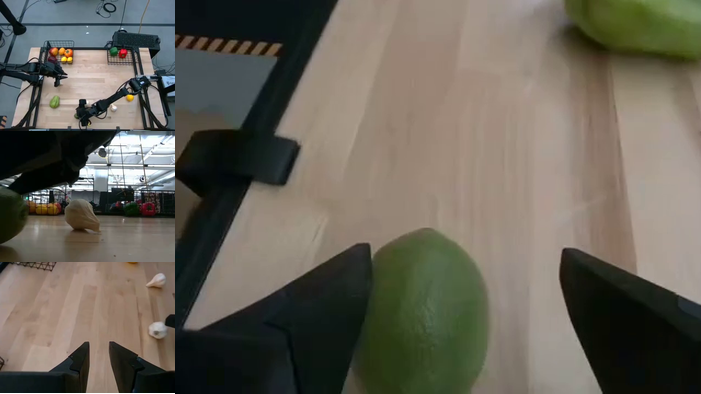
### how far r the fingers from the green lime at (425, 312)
2.2 centimetres

